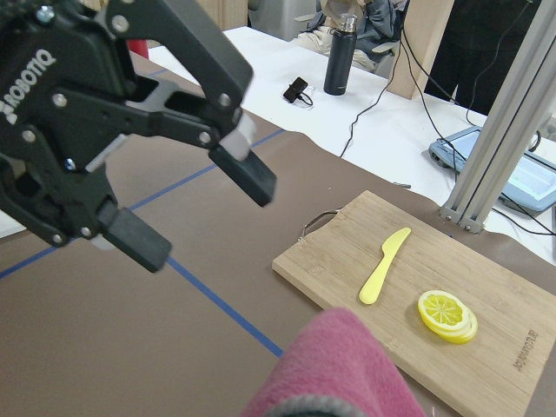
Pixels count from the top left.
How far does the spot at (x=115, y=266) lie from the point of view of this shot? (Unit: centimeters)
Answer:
53.8 cm
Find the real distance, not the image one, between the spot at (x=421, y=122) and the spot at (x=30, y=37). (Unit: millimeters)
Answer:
1164 mm
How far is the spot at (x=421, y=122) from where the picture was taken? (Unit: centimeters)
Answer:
119.6 cm
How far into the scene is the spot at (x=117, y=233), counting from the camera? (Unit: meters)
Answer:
0.247 m
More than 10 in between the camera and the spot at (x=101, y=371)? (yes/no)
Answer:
yes
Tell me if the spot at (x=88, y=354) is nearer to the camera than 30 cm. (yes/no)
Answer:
no
